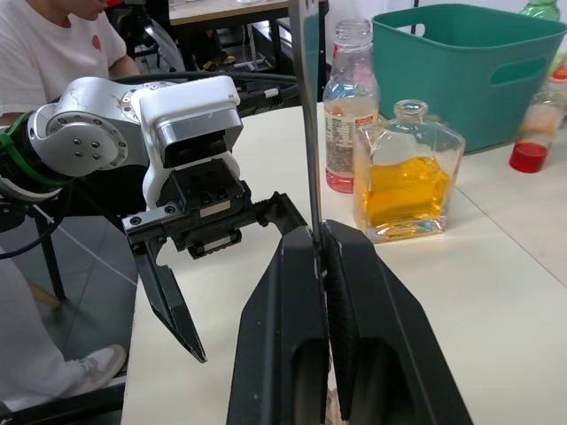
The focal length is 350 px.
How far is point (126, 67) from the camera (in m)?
1.010
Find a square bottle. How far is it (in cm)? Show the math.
Pixel: (405, 173)
Edges: (409, 99), (409, 237)
Span in the image = 237 - 99 = 138 px
True span ≈ 14.3 cm
Distance from the camera = focal length * true span / span in the image = 350 * 14.3 / 138 = 36.3 cm
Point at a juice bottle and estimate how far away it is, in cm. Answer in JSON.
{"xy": [347, 106], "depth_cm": 38.4}
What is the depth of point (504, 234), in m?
0.370
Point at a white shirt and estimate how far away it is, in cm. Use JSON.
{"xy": [54, 53], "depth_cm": 84.9}
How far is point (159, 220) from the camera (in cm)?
18.8
